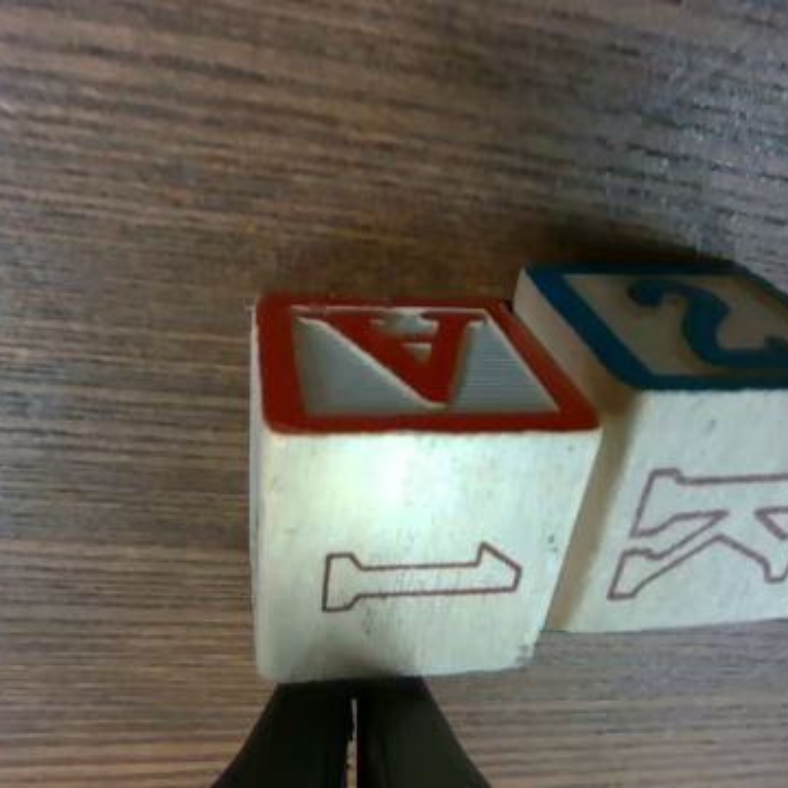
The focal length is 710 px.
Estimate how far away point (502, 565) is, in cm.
6.6
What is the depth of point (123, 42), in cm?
6.6
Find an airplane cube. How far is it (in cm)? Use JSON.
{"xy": [758, 408], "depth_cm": 6.2}
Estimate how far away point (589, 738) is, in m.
0.14
